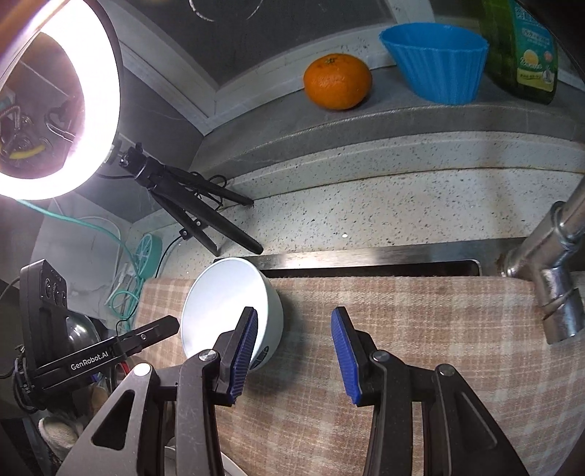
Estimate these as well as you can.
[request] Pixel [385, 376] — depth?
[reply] 0.066 meters
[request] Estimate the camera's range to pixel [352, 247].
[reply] 0.242 meters
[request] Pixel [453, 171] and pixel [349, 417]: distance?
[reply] 0.281 meters
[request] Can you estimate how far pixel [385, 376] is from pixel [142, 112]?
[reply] 0.427 meters
